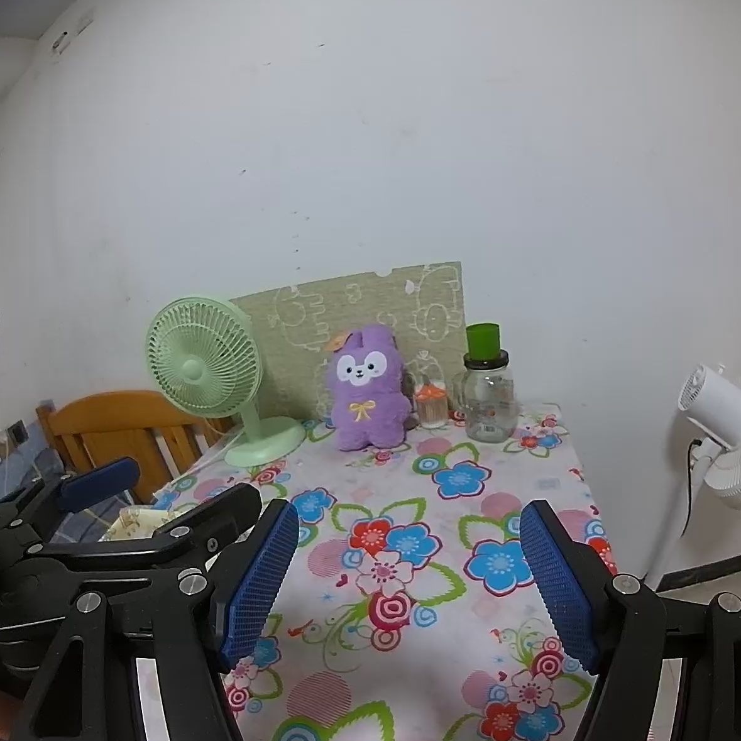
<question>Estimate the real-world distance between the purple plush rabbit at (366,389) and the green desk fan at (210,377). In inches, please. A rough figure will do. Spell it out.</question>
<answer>ten inches</answer>
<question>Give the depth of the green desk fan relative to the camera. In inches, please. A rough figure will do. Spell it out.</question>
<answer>twenty-two inches</answer>
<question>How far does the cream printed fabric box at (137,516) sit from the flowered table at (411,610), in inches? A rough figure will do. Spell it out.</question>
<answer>fourteen inches</answer>
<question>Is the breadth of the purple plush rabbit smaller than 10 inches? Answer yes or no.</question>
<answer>yes</answer>
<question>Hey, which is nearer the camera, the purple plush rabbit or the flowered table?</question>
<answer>the flowered table</answer>
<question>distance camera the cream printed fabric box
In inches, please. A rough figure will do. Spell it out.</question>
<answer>sixteen inches</answer>
